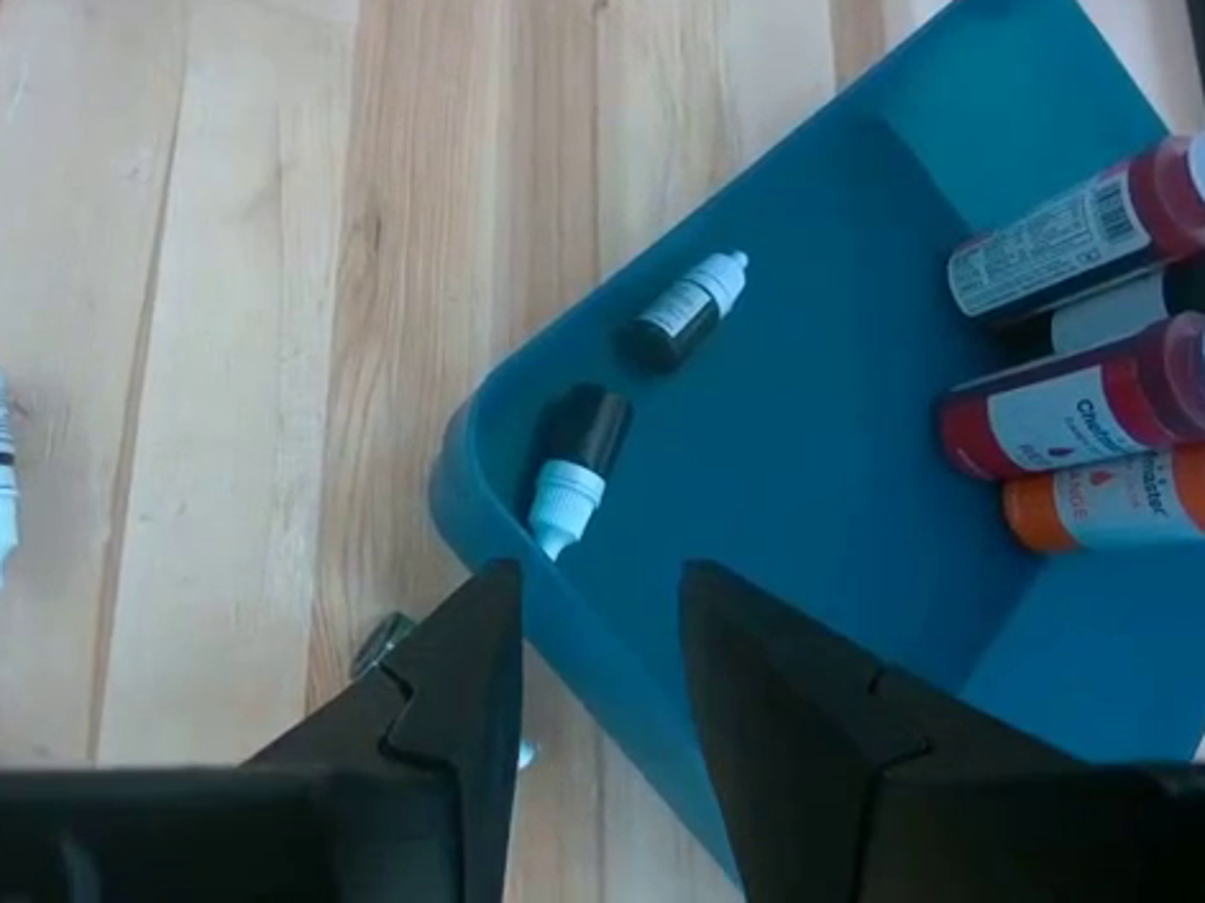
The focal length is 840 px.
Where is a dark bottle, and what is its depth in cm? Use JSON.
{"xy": [676, 323], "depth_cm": 23.1}
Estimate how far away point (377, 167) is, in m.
0.23
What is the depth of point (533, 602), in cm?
17.3
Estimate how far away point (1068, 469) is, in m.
0.27
